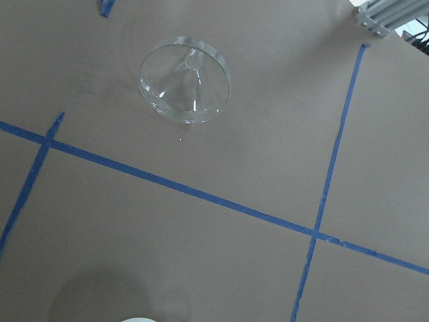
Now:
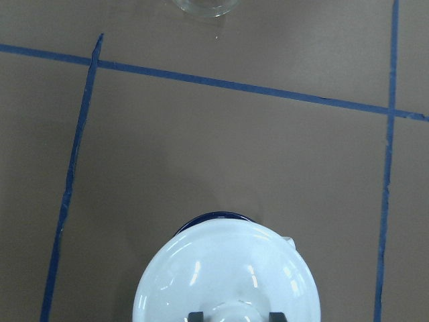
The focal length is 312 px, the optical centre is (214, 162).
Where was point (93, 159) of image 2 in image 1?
[25, 248]
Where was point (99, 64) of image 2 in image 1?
[53, 145]
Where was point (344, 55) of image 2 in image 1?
[287, 176]
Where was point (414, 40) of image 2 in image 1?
[345, 173]
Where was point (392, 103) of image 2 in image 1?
[317, 226]
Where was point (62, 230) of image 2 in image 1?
out of view
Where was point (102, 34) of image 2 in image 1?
[63, 113]
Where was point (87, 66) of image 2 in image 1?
[39, 145]
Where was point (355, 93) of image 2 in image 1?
[290, 213]
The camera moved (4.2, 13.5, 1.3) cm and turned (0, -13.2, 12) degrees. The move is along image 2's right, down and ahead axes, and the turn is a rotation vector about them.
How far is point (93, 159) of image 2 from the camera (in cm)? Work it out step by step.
Match in image 1: (25, 248)
Lens distortion: small
Without the rotation = (25, 248) rotated by (0, 13.2, -12) degrees = (131, 267)
Parallax in y = 267 − 159 = 108 px
Pixels from centre = 267 − 162 = 105 px
Depth = (focal length × move down − pixels from centre × move ahead) / parallax = (312 × 13.5 − 105 × 1.3) / 108 = (4212 − 136.5) / 108 = 4075.5 / 108 = 37.7 cm
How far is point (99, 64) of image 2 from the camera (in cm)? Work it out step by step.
Match in image 1: (53, 145)
Lens distortion: small
Without the rotation = (53, 145) rotated by (0, 13.2, -12) degrees = (135, 170)
Parallax in y = 170 − 64 = 106 px
Pixels from centre = 170 − 162 = 8 px
Depth = (focal length × move down − pixels from centre × move ahead) / parallax = (312 × 13.5 − 8 × 1.3) / 106 = (4212 − 10.4) / 106 = 4201.6 / 106 = 39.6 cm
